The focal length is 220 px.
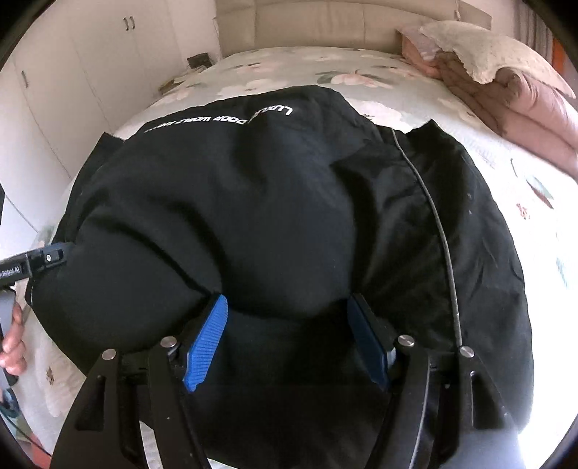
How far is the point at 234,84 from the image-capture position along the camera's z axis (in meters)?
0.571

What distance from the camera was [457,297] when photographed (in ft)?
0.309

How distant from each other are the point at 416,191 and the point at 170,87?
5.894 feet

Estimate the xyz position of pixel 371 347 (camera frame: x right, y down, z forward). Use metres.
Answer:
(0.032, 0.043, 0.074)

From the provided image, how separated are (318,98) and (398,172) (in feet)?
0.312

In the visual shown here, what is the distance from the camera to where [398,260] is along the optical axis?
0.115 m

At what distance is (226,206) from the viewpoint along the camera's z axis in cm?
12.4

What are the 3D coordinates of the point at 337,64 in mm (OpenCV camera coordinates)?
(185, -660, 668)

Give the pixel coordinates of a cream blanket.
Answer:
[507, 89]

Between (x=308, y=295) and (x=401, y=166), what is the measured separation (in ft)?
0.410

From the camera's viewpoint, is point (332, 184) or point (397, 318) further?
point (332, 184)

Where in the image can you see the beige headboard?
(325, 20)

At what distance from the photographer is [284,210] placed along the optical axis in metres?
0.123

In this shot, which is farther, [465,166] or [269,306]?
[465,166]

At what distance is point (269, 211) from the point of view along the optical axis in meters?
0.122

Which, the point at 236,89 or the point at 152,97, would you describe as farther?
the point at 152,97

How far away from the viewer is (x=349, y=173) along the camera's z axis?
15.0 centimetres

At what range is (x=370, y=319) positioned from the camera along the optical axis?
8.5 centimetres

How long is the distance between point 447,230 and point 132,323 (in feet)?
0.630
